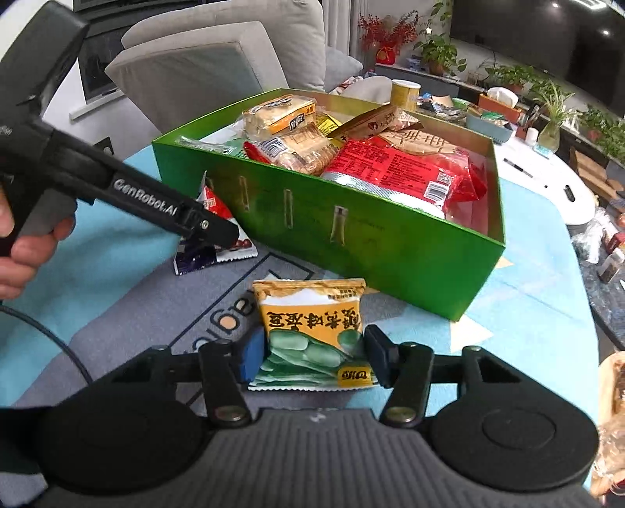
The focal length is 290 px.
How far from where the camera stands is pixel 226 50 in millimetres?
370

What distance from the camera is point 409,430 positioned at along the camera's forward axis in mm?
50

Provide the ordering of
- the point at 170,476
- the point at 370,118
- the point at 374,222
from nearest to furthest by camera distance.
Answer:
the point at 170,476
the point at 374,222
the point at 370,118

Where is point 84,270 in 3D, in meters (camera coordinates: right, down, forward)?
(-0.201, 0.010, 0.195)

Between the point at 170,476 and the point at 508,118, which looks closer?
the point at 170,476

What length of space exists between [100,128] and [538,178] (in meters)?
1.491

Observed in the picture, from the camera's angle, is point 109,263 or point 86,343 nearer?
point 86,343

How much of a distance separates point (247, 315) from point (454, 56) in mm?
2349

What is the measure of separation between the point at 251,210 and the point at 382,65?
7.569ft

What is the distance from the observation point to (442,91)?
5.777 ft

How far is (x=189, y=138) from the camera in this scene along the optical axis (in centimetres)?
24.7

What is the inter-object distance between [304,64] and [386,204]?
501 millimetres

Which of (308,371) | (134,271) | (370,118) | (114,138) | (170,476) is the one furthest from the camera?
(114,138)

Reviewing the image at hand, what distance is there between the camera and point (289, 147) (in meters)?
0.195

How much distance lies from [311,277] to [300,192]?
0.060 meters

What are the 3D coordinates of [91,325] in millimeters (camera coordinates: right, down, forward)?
(-161, 47, 159)

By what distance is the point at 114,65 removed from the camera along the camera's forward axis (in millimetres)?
499

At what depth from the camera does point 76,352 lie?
0.142 meters

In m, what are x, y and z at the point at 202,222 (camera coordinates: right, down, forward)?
(-0.064, -0.021, 0.156)

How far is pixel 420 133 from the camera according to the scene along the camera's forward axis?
26.7 centimetres

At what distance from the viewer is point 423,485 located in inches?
1.36

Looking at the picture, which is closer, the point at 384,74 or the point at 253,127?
the point at 253,127

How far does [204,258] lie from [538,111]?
4.040 feet
